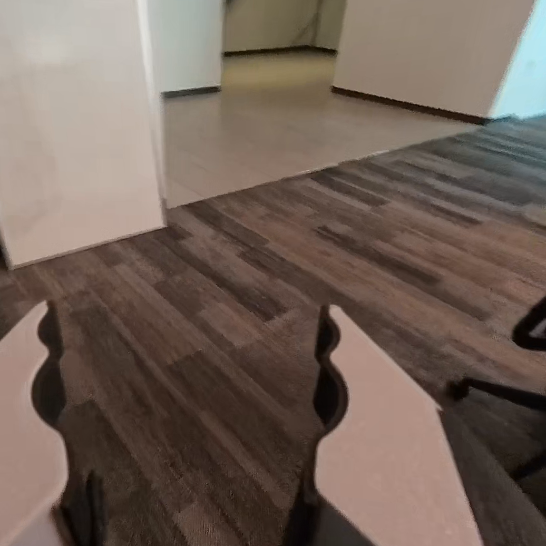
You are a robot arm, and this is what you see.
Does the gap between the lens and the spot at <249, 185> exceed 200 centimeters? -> yes
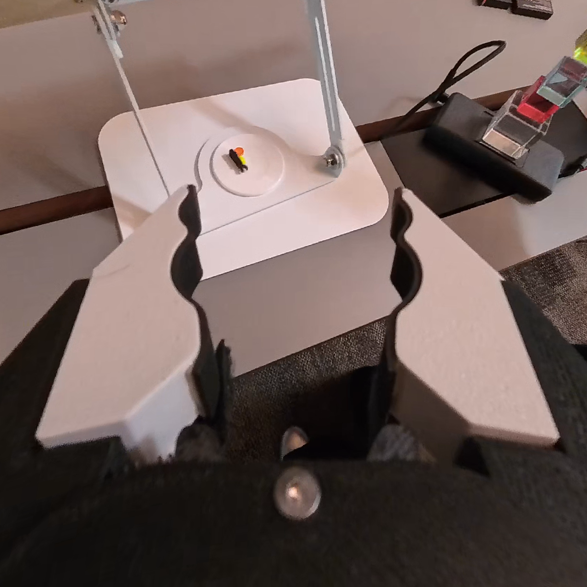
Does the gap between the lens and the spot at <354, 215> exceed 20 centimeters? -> yes
